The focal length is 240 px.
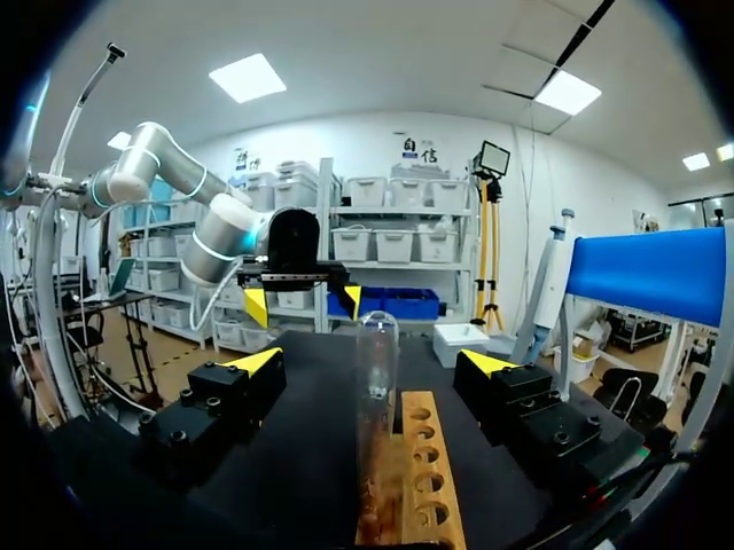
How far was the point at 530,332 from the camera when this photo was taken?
271 mm

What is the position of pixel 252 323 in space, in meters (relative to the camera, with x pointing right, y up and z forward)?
(-1.125, -0.530, 2.053)

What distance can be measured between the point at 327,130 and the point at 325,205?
119.5cm

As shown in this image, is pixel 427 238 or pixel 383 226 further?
pixel 383 226

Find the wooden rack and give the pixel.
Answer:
[420, 481]

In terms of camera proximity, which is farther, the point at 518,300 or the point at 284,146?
the point at 284,146

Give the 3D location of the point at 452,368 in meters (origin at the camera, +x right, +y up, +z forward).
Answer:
(0.175, -0.219, 0.474)

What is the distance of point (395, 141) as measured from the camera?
2308 millimetres

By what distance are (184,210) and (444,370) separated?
290.1 cm

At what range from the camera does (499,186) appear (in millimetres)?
1713

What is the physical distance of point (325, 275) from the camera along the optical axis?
31.8cm

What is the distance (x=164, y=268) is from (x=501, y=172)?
3.709 metres

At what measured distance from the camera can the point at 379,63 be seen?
1517 mm

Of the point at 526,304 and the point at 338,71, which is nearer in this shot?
the point at 338,71

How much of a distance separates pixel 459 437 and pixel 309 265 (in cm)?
31.6

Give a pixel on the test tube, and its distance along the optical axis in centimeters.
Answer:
[376,390], 10.7 centimeters

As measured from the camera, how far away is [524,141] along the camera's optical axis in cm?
215.6

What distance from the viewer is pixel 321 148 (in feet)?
7.835

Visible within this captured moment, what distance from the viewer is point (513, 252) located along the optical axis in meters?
2.204
